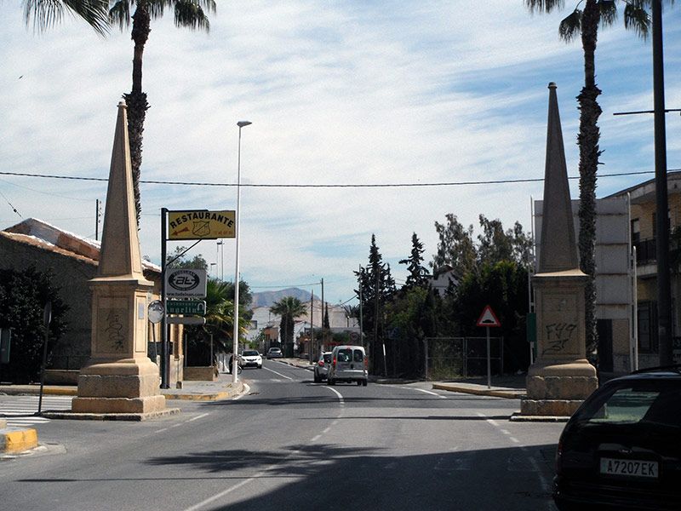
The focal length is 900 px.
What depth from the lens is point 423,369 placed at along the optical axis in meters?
48.4

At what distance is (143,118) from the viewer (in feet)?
97.9

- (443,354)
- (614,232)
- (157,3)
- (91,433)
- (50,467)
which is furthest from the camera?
(443,354)

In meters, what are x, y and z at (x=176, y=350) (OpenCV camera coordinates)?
(-7.62, 4.41, 42.03)

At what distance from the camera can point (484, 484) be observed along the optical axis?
11.1 m

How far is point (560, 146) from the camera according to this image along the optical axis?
21.1 meters

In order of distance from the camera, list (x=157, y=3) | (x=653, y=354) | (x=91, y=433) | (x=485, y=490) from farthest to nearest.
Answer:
1. (x=653, y=354)
2. (x=157, y=3)
3. (x=91, y=433)
4. (x=485, y=490)

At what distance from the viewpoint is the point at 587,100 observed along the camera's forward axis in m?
27.2

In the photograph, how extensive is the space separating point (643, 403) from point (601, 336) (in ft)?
126

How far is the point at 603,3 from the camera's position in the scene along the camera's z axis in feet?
93.3

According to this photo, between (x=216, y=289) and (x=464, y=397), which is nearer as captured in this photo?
(x=464, y=397)

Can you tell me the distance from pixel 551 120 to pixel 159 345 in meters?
20.2

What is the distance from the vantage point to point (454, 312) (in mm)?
52281

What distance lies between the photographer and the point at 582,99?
89.6ft

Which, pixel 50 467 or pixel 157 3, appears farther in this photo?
pixel 157 3

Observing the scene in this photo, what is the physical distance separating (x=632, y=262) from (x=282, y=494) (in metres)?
19.9

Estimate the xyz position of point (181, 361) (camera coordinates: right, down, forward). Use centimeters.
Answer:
(-700, 467, 3984)

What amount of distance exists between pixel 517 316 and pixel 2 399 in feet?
86.5

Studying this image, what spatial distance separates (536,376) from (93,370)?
33.3 feet

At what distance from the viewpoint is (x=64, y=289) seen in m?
33.9

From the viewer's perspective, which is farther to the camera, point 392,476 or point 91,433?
point 91,433

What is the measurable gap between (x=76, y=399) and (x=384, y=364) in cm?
3814

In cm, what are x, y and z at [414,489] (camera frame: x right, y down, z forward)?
(86, 273, 1056)
